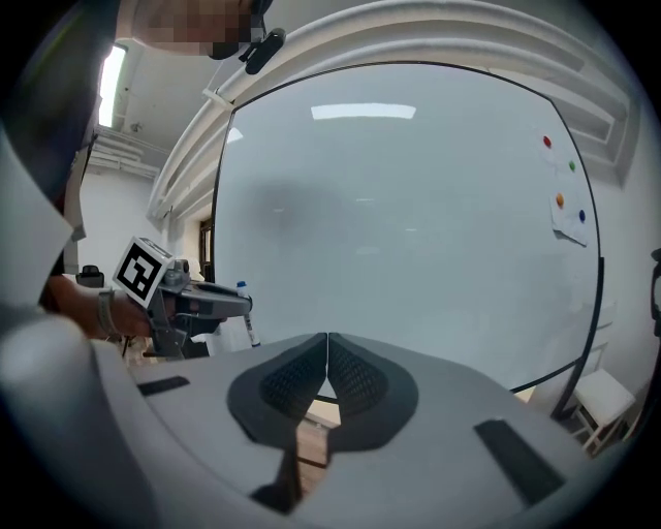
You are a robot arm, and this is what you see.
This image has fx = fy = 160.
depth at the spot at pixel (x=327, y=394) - 297 mm
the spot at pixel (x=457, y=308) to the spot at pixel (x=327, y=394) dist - 332 mm
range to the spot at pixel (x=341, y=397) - 82 mm
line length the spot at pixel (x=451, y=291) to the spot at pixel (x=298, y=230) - 314 mm
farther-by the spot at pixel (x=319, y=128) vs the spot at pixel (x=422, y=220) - 48 mm
